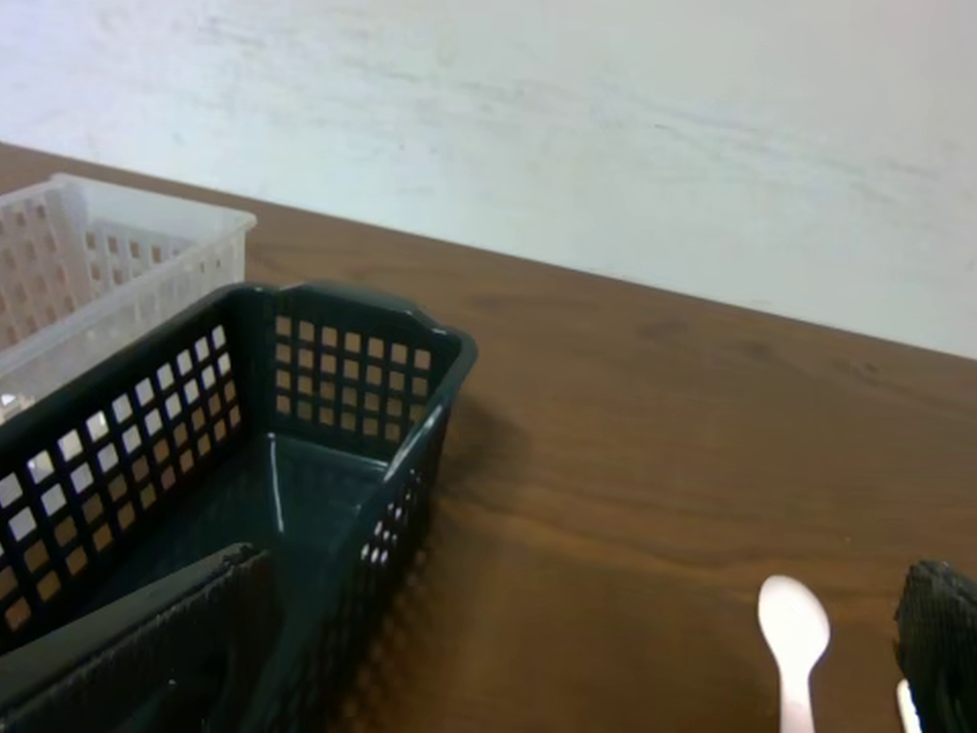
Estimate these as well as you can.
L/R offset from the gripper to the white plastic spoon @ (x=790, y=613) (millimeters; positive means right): 100
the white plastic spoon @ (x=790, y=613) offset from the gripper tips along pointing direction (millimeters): 171
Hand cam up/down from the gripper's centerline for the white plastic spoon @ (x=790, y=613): down
